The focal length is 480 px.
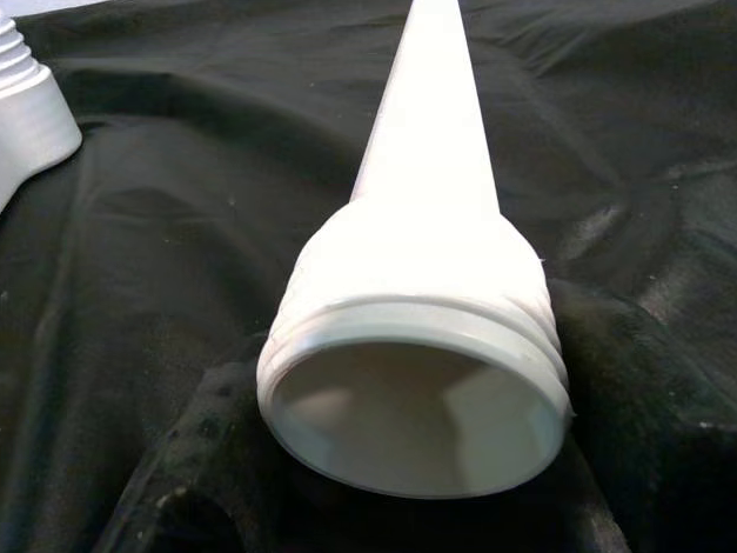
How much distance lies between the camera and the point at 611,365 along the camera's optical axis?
0.07m

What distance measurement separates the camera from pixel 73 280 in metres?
0.15

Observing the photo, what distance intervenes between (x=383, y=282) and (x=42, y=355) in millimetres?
110

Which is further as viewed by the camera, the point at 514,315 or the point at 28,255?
the point at 28,255

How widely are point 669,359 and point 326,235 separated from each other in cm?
5.2

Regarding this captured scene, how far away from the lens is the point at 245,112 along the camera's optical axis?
8.86 inches

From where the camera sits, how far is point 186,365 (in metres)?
0.12

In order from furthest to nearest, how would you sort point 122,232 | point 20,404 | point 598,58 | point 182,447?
point 598,58 → point 122,232 → point 20,404 → point 182,447

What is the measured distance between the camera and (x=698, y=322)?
10.9 cm

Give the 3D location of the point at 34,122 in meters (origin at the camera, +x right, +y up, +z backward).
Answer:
(-0.150, 0.069, -0.211)

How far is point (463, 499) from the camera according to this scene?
0.09 m

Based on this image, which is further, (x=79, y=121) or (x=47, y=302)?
(x=79, y=121)

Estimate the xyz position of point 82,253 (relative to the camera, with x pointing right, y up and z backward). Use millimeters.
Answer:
(-96, 8, -159)

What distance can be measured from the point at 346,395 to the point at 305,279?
0.072 feet

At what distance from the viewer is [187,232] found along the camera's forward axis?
0.16 metres

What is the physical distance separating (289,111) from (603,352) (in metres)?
0.19

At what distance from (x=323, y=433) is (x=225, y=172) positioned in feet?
0.50

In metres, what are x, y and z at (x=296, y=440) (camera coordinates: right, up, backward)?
(-0.011, -0.026, -0.075)

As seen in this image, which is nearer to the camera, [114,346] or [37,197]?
[114,346]

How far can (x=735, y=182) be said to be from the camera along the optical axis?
0.475 feet

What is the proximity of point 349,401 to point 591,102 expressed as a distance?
182mm

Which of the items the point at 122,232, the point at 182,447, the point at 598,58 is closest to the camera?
the point at 182,447

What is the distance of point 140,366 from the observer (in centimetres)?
11.8
